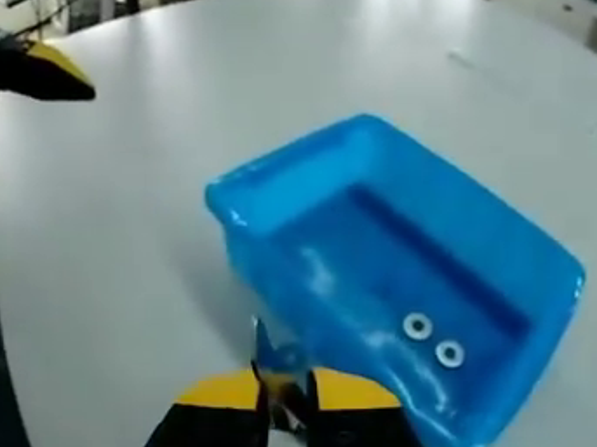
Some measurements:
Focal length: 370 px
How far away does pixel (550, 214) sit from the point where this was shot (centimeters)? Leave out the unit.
25.0
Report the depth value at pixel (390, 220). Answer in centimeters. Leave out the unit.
23.6
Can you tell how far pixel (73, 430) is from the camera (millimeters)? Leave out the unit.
136
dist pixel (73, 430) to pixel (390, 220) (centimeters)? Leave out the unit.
22.3
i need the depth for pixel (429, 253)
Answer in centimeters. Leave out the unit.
21.9
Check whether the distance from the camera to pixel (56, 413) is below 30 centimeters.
Yes
